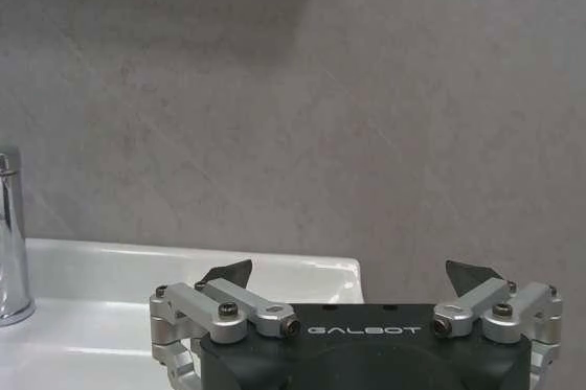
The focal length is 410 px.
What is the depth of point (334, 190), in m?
0.535
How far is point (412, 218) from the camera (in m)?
0.553
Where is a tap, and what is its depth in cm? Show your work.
Position in the image: (17, 304)
Opposite edges: (17, 147), (17, 321)
Apparent size = 321 - 147 = 174 px
Physical size ~ 18.8 cm
Distance from the camera = focal length * physical size / apparent size = 410 * 18.8 / 174 = 44.3 cm
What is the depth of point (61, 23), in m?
0.468
